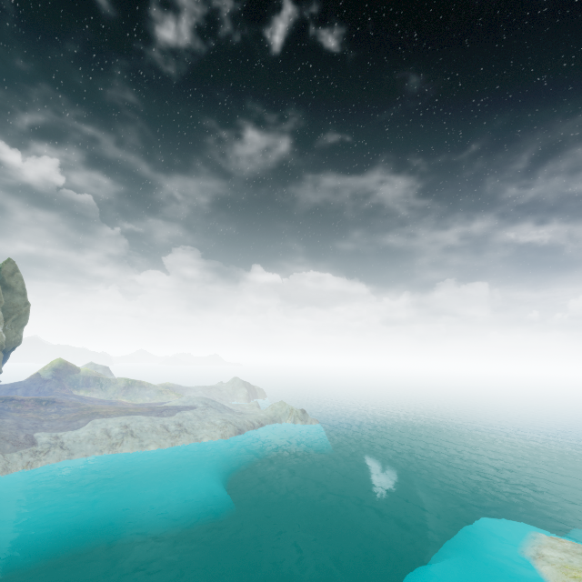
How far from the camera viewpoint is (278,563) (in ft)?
104

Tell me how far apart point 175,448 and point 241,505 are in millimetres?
12052

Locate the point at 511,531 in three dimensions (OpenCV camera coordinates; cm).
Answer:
(1755, 1914, 2316)

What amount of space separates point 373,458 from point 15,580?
64867 millimetres

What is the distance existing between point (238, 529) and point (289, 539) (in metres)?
9.12

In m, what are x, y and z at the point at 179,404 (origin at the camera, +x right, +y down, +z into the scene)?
(-21.04, 21.39, 54.97)

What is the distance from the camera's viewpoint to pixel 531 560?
64.0 feet

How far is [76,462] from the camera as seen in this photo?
112ft

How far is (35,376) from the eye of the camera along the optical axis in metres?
58.6

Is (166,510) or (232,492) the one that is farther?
(232,492)

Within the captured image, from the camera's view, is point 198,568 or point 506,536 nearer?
point 506,536

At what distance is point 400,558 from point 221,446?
86.5ft

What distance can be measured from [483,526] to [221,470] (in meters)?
30.2

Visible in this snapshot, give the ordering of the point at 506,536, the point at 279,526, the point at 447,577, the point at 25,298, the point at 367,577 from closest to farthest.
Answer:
1. the point at 447,577
2. the point at 506,536
3. the point at 367,577
4. the point at 279,526
5. the point at 25,298

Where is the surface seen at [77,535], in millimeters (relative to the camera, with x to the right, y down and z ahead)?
(-18836, 21567, 25703)

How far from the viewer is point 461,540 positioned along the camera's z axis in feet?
79.2

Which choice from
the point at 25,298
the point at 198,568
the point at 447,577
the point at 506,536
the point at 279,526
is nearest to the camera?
the point at 447,577

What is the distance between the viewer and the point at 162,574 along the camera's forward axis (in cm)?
2648

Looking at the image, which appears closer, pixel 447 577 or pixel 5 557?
pixel 447 577

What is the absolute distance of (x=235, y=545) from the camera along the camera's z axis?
30.3 m

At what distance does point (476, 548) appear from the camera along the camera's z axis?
2208cm

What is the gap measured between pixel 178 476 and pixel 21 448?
17.6m

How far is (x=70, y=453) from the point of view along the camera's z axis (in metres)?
34.9
